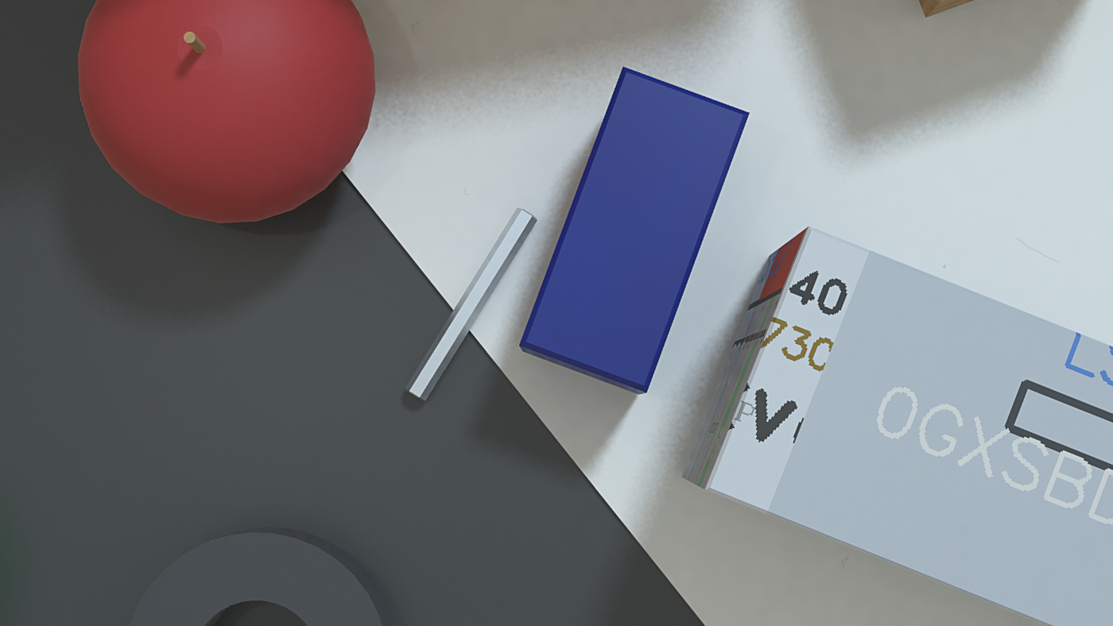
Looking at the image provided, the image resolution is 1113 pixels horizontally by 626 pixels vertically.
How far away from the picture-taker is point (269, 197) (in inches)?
15.14

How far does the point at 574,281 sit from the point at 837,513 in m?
0.08

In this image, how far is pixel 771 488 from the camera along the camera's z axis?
0.35 m

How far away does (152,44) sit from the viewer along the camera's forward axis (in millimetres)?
367

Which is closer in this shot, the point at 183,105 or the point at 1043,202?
the point at 183,105

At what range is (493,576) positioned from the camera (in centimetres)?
42.4

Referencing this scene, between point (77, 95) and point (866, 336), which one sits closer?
point (866, 336)

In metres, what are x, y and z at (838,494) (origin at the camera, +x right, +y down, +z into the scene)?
(0.060, 0.039, 0.354)

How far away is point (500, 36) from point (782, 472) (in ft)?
0.48

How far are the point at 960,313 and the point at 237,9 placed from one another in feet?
0.56

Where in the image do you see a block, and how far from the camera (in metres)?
(634, 231), 0.387 metres

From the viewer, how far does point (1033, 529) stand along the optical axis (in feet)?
1.16

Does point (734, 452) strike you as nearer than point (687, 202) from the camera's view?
Yes

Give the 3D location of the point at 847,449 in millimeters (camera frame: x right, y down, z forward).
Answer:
(62, 29, 354)

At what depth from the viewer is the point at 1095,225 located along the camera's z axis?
42.8 centimetres

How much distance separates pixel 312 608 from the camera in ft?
1.33

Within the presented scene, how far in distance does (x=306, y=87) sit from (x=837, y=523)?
0.499 ft

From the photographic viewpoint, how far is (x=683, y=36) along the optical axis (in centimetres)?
43.1
